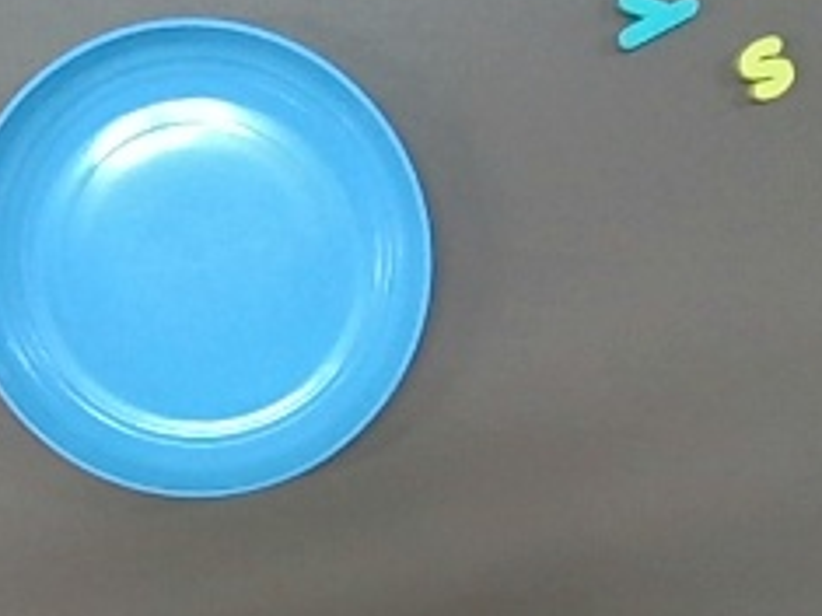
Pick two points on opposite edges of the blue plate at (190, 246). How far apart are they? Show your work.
True span ≈ 19.6 cm
Edges: (194, 22), (194, 495)
Span in the image = 495 - 22 = 473 px
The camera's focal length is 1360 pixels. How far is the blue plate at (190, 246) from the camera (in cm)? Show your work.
Distance = focal length · true span / span in the image = 1360 · 19.6 / 473 = 56.4 cm
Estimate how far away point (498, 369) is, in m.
0.595
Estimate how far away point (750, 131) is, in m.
0.571
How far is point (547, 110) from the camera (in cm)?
57.0
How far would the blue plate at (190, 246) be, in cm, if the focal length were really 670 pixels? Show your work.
Distance = focal length · true span / span in the image = 670 · 19.6 / 473 = 27.8 cm
